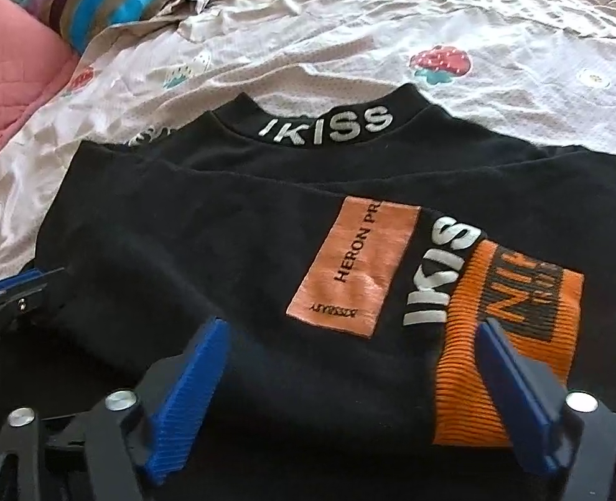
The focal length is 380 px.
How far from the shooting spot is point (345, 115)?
0.240 metres

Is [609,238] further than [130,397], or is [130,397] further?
[609,238]

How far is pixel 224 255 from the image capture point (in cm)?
18.9

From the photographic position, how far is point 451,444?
0.110 m

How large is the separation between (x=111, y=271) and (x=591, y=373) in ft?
0.739

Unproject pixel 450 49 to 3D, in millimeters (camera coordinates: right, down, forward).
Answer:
(132, -191, 308)

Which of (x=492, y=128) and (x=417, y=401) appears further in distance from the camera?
(x=492, y=128)

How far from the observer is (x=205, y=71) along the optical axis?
0.381m

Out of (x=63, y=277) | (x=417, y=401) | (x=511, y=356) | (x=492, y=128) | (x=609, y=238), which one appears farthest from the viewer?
(x=492, y=128)

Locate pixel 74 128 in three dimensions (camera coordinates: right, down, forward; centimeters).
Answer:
(-28.6, -13.9, 38.1)

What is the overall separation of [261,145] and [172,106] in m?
0.130

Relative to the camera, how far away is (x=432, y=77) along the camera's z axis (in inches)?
11.24

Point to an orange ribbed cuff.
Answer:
[510,332]

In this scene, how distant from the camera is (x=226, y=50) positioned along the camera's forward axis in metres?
0.406

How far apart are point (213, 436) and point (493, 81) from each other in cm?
31.2

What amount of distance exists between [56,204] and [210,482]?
235 mm

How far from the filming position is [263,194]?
0.692 ft

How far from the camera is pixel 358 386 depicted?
127 mm
